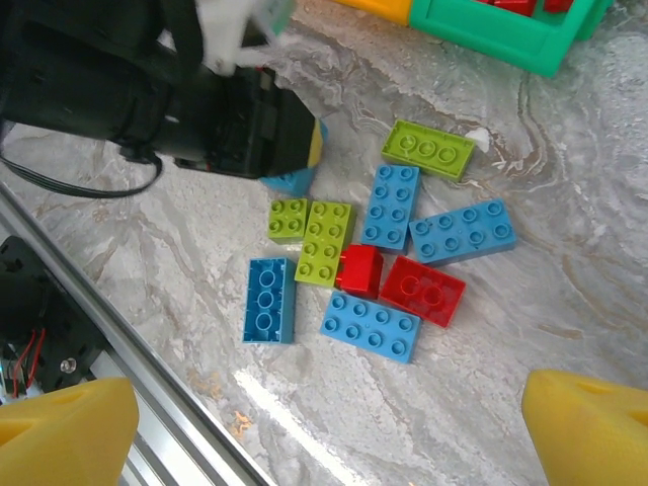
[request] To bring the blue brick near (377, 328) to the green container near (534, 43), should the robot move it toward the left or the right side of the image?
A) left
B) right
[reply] B) right
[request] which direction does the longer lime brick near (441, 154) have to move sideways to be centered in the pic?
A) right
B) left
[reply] B) left
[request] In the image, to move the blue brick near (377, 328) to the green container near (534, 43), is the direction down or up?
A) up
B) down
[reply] A) up
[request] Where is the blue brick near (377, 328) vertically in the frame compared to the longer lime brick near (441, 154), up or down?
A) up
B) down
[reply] B) down
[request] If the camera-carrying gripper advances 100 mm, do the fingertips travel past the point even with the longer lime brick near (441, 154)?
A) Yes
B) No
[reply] B) No
